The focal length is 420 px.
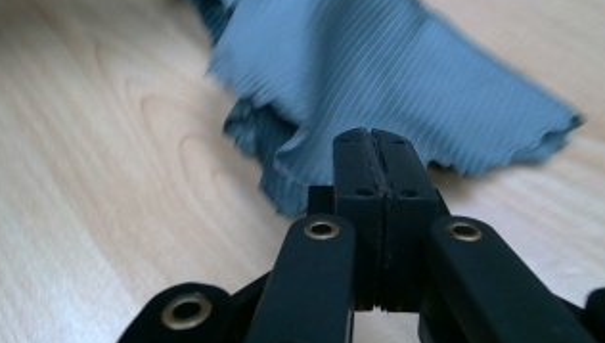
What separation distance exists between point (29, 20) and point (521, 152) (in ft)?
0.782

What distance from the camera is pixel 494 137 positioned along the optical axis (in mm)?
153

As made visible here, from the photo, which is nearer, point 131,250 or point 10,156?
point 131,250

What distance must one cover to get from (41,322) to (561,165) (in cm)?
18.5

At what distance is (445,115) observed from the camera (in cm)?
15.5

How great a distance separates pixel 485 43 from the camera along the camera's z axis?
0.608ft

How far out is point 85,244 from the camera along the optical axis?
0.149m

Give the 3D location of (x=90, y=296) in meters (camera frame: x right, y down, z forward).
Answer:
(-0.067, 0.039, 0.139)

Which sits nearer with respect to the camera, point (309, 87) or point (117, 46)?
point (309, 87)

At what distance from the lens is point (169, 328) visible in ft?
0.186

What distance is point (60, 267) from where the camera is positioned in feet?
0.476

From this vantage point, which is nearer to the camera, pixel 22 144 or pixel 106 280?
pixel 106 280

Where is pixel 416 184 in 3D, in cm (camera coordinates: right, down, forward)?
(2.3, 0.3, 8.2)

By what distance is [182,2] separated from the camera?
21.5cm

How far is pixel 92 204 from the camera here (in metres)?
0.157

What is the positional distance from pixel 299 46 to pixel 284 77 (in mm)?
13

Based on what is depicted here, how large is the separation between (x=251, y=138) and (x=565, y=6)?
0.562 feet

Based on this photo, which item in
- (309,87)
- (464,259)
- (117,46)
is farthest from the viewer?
(117,46)

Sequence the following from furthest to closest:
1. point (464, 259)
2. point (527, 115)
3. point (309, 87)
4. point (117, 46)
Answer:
point (117, 46)
point (527, 115)
point (309, 87)
point (464, 259)

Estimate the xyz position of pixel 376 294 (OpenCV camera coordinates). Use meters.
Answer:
(0.015, 0.024, 0.082)

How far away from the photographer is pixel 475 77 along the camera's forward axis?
165 millimetres

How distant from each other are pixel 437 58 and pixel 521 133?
0.145 feet

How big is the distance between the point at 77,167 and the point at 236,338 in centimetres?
13.2
